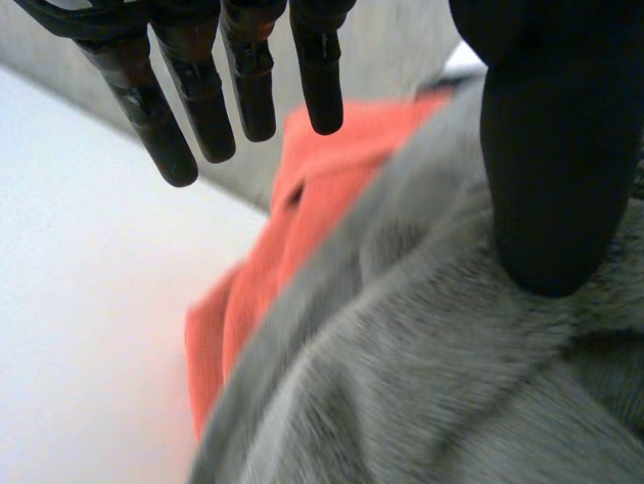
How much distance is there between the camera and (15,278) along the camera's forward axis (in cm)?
43.7

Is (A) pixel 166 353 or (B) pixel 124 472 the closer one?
(B) pixel 124 472

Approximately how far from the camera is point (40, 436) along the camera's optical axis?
379 millimetres

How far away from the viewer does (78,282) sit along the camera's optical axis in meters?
0.469

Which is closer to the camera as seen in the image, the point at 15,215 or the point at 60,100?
the point at 15,215

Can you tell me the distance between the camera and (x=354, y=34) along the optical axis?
0.570 m

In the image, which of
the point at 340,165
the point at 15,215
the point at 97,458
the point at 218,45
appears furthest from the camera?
the point at 218,45

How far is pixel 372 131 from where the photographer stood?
26.1cm

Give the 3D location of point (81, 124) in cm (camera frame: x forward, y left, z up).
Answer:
(57.6, 34.7, 17.0)

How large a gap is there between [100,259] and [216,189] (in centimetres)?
20.1

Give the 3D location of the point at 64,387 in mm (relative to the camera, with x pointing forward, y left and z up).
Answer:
(410, 266, -150)

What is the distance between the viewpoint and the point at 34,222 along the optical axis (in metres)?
0.479

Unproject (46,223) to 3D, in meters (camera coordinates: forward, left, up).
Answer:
(0.485, 0.335, 0.022)

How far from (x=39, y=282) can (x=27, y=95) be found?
0.282 m

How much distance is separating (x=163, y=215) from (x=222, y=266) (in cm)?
10.8

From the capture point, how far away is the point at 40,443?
0.376 meters

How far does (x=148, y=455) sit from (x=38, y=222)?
0.303 meters

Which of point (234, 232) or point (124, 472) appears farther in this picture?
point (234, 232)

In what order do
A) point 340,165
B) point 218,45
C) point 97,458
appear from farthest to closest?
point 218,45
point 97,458
point 340,165

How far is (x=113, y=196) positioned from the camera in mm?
542

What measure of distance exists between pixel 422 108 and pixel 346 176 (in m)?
0.063

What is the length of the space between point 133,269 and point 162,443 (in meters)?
0.209

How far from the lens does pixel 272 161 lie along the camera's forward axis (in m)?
0.640
